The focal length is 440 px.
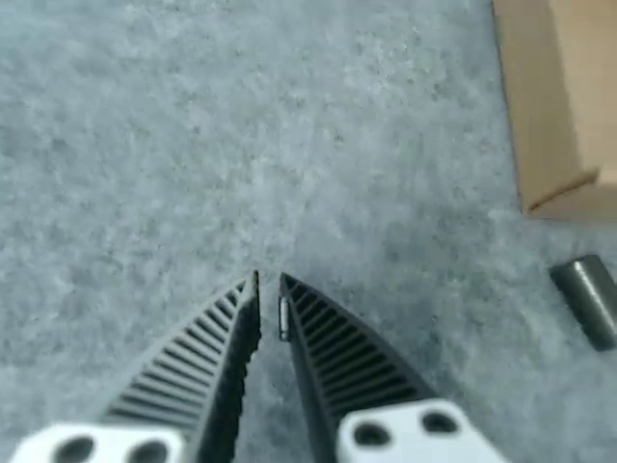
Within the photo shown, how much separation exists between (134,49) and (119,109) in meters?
0.03

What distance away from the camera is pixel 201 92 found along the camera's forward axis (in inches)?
6.82

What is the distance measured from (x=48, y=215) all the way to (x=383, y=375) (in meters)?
0.13

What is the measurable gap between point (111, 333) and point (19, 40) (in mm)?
120

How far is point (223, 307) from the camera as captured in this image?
0.11 meters

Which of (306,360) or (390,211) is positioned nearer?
(306,360)

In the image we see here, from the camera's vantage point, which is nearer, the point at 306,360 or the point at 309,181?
the point at 306,360

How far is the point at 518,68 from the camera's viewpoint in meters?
0.18

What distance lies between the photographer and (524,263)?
17.1cm

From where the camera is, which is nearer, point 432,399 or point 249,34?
point 432,399

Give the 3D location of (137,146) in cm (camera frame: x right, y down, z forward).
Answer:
(-6.1, -3.1, 16.2)

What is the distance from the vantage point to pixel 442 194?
6.87 inches

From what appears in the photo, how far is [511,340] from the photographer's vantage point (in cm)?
16.3

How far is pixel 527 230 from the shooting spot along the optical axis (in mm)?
175

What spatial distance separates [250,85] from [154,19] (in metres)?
0.05

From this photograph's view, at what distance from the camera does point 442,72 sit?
0.624ft

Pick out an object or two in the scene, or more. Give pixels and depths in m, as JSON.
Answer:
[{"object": "loose sleeve", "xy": [592, 300], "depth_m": 0.157}]

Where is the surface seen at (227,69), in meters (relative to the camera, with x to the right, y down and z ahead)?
(-0.030, -0.065, 0.178)
